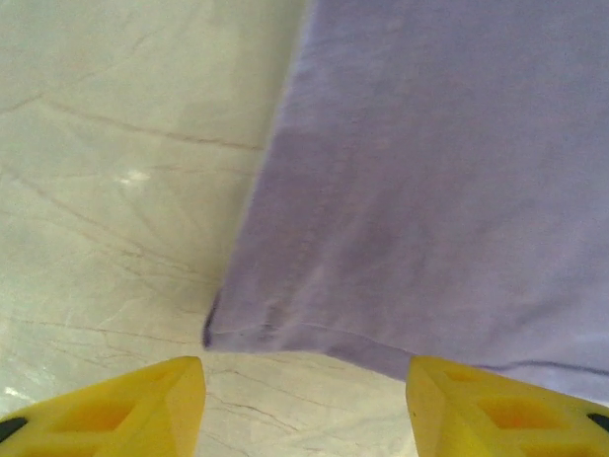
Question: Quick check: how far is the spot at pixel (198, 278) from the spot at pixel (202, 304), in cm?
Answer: 0.9 cm

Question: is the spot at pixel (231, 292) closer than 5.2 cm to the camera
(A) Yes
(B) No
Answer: (B)

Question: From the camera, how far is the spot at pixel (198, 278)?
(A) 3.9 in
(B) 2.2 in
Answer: (A)

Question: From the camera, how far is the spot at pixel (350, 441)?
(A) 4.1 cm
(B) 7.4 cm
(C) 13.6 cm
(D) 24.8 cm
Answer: (C)

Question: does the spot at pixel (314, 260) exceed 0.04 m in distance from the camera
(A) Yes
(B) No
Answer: (A)

